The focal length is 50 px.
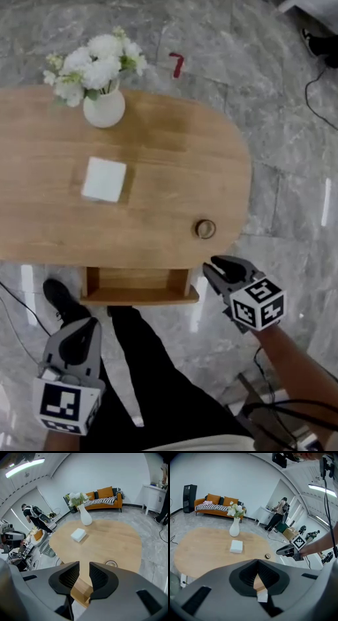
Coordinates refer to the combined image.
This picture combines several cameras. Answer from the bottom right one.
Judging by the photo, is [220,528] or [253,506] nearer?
[220,528]

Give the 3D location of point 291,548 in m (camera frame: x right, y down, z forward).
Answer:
(0.218, 0.072, 0.245)

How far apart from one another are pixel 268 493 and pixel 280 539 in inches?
80.67

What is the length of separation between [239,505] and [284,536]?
2.681 meters

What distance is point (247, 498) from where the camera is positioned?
163.7cm

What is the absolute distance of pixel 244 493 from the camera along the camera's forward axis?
1.470 meters

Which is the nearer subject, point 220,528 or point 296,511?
point 220,528

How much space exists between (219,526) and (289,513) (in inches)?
154.27

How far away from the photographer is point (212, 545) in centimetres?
33.9

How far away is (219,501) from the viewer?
132.8 cm

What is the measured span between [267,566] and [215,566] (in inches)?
13.79

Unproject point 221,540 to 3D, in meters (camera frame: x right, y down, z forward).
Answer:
(-0.293, 0.035, 0.413)

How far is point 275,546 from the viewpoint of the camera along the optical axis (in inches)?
54.96

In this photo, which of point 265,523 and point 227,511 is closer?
point 227,511

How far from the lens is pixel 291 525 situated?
11.785 ft

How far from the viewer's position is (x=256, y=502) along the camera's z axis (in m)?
1.822

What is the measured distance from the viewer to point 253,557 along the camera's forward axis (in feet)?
1.356
